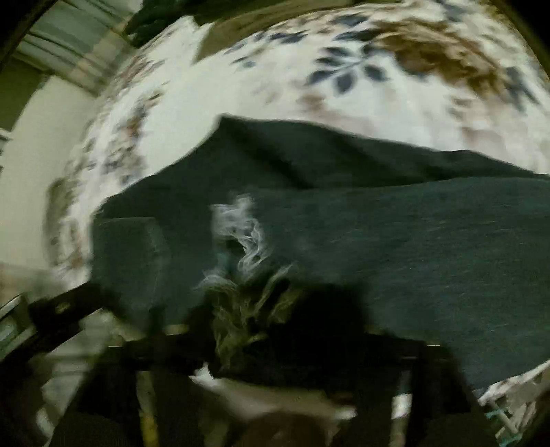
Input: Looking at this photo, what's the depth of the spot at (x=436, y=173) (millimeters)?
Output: 107 millimeters.
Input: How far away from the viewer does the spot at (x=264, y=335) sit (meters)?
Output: 0.111 meters.
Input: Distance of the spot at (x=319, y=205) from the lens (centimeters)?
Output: 12.6 centimeters.
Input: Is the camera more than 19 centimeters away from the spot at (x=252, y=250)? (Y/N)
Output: N.
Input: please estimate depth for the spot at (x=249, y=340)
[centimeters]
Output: 11.0 centimeters.
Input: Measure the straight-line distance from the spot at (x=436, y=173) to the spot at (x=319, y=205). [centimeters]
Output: 8.6 centimeters.
